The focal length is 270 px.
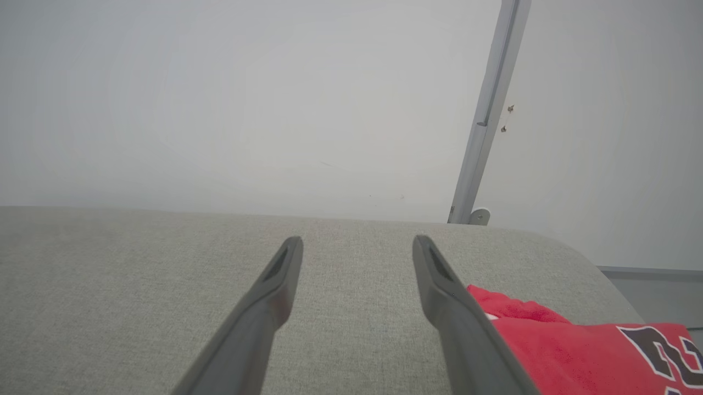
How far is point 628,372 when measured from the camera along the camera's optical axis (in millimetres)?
176

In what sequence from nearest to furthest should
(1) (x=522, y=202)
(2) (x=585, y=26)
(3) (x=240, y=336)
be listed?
(3) (x=240, y=336) → (2) (x=585, y=26) → (1) (x=522, y=202)

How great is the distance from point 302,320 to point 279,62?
1.278ft

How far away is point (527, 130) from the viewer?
1.746ft

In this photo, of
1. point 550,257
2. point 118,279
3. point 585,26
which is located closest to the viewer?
point 118,279

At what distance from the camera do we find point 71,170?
524 millimetres

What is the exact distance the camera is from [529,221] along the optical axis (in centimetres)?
64.1

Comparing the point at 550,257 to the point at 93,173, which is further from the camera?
the point at 93,173

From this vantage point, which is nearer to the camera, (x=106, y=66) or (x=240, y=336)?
(x=240, y=336)

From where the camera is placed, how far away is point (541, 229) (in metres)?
0.652

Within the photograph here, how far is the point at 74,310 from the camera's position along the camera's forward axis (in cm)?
24.7

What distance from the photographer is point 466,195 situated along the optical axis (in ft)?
1.932

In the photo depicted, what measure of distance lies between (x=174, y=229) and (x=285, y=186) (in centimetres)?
22.3

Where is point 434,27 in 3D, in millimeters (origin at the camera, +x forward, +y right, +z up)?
(418, 131, 268)

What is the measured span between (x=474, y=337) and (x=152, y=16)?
56.0 cm

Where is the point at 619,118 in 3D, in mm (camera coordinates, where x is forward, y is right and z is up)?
(524, 542, 161)

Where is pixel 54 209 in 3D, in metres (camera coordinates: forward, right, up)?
(0.416, -0.482, -0.020)

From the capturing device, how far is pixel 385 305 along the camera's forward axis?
265 mm

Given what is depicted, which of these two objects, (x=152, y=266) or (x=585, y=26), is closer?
(x=152, y=266)

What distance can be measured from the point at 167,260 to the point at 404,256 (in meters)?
0.278

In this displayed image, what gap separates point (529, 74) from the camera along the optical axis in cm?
48.3

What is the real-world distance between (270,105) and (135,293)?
338mm

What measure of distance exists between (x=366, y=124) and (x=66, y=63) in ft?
1.696
